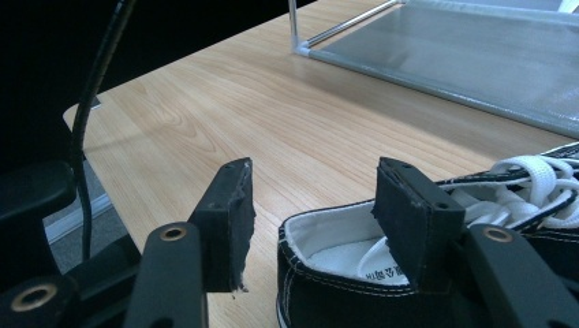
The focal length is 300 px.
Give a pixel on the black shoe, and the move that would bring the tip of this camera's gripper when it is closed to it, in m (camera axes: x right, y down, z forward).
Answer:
(348, 294), offset (0.013, 0.040, -0.007)

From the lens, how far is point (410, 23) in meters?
0.452

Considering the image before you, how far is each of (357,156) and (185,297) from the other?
0.740ft

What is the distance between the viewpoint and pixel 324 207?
0.740 feet

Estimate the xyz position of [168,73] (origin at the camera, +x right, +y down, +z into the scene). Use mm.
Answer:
(-184, -139, 453)

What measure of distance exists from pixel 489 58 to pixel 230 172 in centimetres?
38.2

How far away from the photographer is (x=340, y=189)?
0.236 meters

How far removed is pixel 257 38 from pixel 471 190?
1.473ft

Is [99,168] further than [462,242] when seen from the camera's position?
Yes

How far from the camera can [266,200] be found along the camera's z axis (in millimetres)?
238

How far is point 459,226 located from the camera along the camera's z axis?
71 millimetres

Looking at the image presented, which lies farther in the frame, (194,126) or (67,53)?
(67,53)

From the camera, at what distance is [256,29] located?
53.6cm

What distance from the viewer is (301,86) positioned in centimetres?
36.3

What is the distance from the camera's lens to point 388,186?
91mm

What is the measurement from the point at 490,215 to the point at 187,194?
0.217 meters

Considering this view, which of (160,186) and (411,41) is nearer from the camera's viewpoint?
(160,186)

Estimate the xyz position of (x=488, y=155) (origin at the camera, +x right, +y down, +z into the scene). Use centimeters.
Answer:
(16.2, -0.7, 24.0)
